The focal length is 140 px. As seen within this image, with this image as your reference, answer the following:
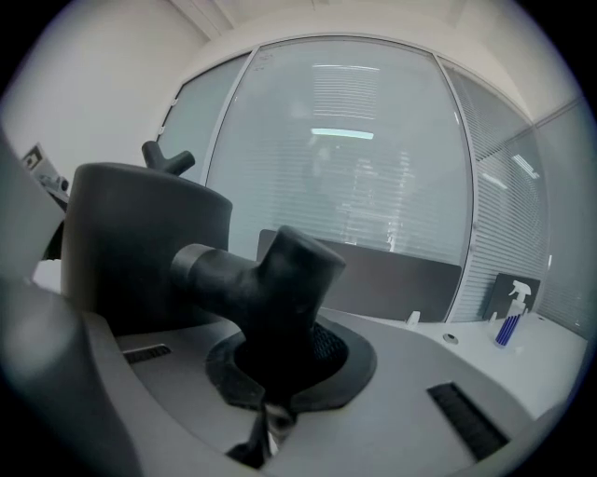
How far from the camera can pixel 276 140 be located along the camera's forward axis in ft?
1.799

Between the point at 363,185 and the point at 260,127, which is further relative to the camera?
the point at 260,127

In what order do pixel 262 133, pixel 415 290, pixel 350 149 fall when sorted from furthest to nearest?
pixel 262 133
pixel 350 149
pixel 415 290

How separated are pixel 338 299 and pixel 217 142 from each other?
3.126 ft

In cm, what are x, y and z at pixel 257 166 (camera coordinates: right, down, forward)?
(-17.5, -31.1, 57.4)

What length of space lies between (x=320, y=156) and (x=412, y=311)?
69.2 centimetres

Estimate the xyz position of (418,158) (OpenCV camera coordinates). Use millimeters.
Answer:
(471, -303, 407)

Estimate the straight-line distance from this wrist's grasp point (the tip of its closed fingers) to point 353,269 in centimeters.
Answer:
40.0

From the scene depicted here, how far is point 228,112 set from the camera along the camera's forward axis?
602 mm

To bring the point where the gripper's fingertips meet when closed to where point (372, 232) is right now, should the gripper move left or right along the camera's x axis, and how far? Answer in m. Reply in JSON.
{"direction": "right", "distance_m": 0.280}

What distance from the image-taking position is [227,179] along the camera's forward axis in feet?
2.021

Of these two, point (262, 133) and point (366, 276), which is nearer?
point (366, 276)

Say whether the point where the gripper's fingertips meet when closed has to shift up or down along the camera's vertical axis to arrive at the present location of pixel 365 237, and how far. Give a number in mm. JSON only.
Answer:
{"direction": "up", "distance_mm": 50}

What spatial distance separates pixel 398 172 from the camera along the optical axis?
17.12 inches

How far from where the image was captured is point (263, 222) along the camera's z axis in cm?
57.8

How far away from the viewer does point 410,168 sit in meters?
0.419

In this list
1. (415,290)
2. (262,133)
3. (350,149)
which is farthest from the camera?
(262,133)

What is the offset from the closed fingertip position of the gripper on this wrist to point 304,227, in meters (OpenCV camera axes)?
(0.034, -0.086, 0.431)

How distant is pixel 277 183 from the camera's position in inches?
21.90

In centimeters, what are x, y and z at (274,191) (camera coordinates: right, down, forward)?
(-9.4, -18.5, 56.1)

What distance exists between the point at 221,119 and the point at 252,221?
2.099 feet

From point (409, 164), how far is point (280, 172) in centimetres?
51.9

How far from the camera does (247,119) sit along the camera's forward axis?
0.578 metres

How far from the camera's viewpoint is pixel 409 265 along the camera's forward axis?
398 millimetres

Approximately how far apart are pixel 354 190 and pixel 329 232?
0.182m

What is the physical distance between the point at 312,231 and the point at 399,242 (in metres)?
0.332

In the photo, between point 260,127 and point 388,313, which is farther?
point 260,127
